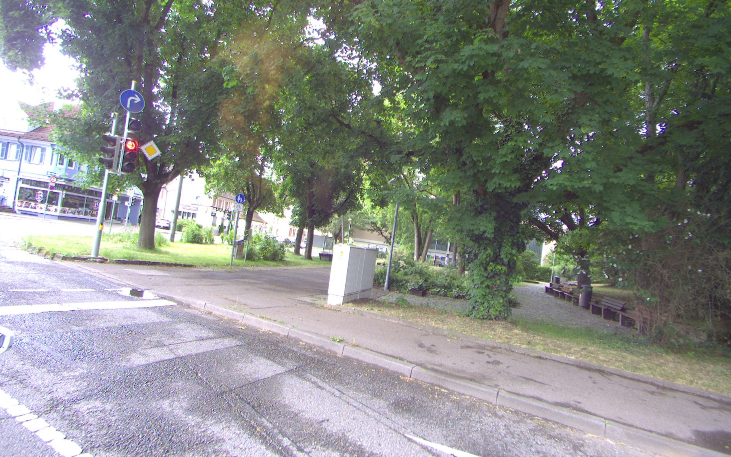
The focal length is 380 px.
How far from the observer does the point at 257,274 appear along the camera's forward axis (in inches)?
552

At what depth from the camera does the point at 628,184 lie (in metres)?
5.69

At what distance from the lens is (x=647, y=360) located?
6.75 m

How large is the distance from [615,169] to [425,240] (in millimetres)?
36921

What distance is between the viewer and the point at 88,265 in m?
9.86

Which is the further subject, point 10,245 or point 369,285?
point 10,245

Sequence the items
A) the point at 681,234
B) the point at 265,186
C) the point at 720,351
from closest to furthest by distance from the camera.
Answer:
the point at 681,234 → the point at 720,351 → the point at 265,186

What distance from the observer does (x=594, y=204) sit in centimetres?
664

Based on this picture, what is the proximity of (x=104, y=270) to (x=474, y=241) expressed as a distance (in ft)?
29.6

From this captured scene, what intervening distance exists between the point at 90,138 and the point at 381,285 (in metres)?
12.0

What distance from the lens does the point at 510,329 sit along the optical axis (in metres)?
7.87

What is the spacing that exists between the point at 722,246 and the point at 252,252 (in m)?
17.6

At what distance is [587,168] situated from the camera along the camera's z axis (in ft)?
19.6

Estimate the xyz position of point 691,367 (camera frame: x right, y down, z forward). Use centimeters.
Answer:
(569, 217, 658)

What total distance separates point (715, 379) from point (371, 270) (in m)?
6.97

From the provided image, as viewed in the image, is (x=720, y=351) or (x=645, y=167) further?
(x=720, y=351)

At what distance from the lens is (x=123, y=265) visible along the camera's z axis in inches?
433

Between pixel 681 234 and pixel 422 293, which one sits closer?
pixel 681 234

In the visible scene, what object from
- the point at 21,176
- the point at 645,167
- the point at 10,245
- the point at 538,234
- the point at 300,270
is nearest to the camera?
the point at 645,167

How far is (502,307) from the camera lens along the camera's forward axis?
8.37 m

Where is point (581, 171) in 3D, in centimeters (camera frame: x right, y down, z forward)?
(345, -104, 606)

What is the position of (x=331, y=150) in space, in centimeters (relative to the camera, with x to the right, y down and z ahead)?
(-129, -309, 1370)

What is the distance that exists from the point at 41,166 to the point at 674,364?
48.7m
